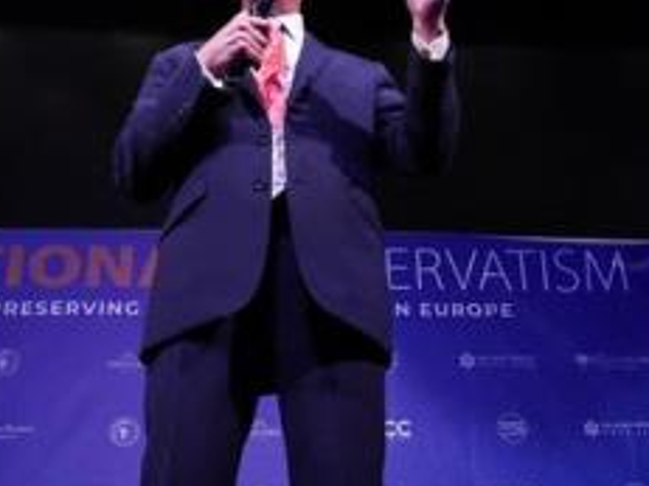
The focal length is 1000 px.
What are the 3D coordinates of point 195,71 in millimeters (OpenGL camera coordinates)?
(-191, 252, -1474)

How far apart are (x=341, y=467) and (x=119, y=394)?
3.21 metres

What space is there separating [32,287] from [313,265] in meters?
3.43

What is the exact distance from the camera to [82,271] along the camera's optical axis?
4.60 m

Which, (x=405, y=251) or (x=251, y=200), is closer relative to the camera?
(x=251, y=200)

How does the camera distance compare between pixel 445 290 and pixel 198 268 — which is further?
pixel 445 290

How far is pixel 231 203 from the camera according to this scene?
144cm

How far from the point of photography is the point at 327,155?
155 centimetres

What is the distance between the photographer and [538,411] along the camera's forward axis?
454cm

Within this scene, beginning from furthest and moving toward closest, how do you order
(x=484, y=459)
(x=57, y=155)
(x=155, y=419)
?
1. (x=57, y=155)
2. (x=484, y=459)
3. (x=155, y=419)

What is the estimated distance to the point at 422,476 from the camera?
4.31 metres

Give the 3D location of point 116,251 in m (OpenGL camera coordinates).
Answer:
(-0.98, -0.04, -4.67)

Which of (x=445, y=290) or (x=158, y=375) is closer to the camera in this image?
(x=158, y=375)

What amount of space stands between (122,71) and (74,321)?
1.65m

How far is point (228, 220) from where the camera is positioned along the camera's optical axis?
1.43 m

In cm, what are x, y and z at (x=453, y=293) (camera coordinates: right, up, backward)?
(60, -24, -476)

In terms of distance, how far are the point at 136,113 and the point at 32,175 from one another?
3.80 meters

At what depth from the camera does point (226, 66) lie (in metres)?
1.41

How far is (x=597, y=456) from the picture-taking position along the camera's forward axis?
447 centimetres

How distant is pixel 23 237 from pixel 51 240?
14cm

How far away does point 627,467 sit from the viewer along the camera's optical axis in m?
4.46

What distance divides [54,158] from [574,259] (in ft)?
8.81

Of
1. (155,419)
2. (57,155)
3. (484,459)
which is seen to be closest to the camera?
(155,419)
